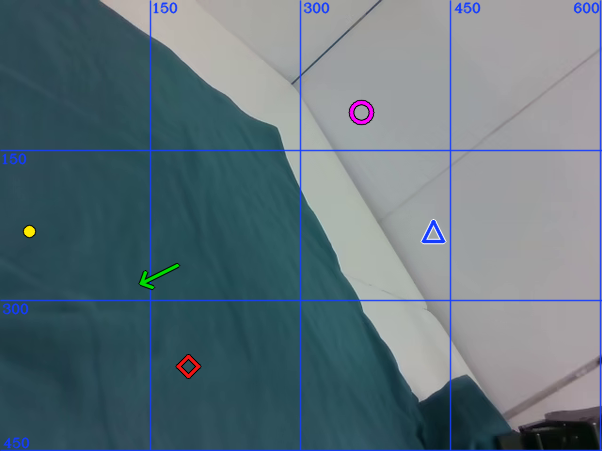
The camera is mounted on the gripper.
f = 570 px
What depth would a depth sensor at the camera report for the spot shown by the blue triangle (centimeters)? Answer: I'd say 95 cm.
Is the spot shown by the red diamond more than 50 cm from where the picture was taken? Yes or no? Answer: No
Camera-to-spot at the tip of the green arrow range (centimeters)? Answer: 36 cm or so.
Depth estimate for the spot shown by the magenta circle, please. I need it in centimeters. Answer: The camera is 109 cm from the spot shown by the magenta circle.
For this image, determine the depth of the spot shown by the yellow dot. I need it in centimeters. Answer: About 31 cm.
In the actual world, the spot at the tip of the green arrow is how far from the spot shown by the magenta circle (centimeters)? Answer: Straight line: 81 cm.
